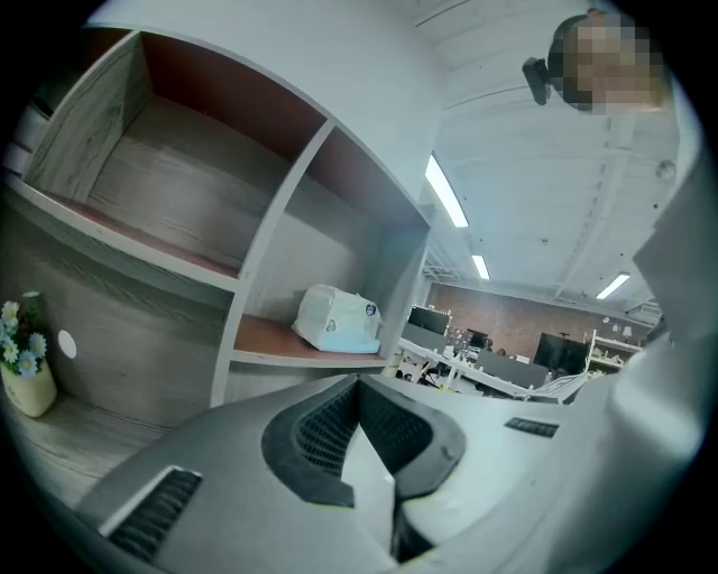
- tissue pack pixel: (336, 318)
